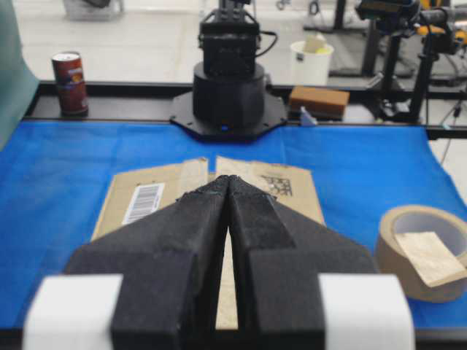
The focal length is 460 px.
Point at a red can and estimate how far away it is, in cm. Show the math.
Location: (70, 82)
Opposite edges: (56, 87), (84, 83)
Size in pixels = sqrt((84 - 56)^2 + (87 - 83)^2) = 28 px
Physical size ≈ 5.3 cm
Distance = focal length * physical size / size in pixels = 460 * 5.3 / 28 = 87.1 cm
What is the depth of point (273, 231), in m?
0.088
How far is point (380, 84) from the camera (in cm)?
92.4
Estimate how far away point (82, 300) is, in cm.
6.4
